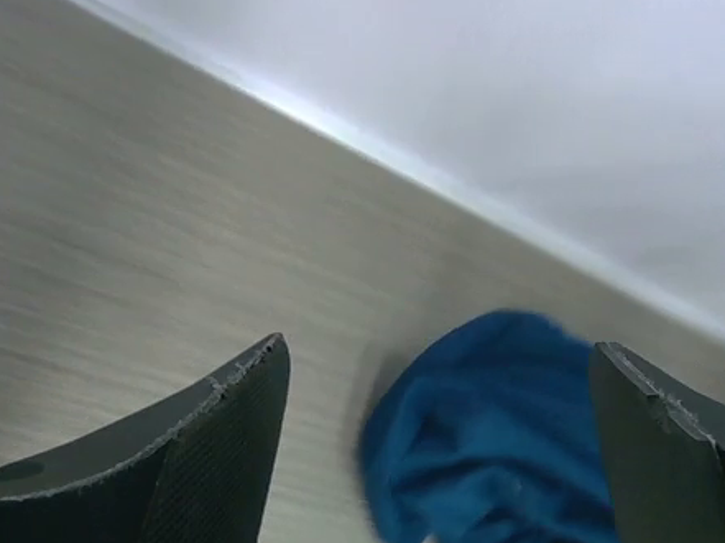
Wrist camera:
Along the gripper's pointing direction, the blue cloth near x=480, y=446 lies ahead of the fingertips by 14.9 cm.
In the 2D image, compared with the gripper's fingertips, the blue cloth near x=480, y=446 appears lower.
